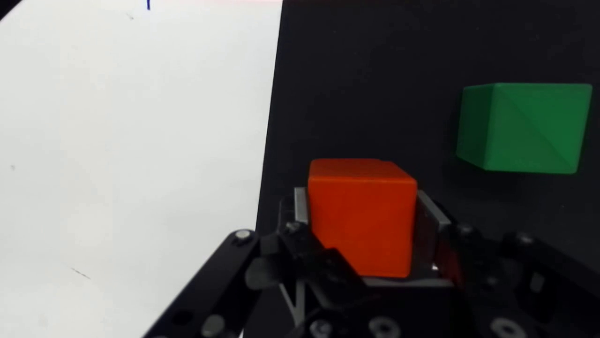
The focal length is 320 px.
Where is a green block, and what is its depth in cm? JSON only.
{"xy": [534, 129], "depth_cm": 17.9}
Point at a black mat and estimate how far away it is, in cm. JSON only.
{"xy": [361, 70], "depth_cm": 23.4}
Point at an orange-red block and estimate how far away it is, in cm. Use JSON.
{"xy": [361, 220], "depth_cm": 16.0}
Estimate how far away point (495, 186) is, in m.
0.24
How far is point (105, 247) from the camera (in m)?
0.30
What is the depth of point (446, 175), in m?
0.24
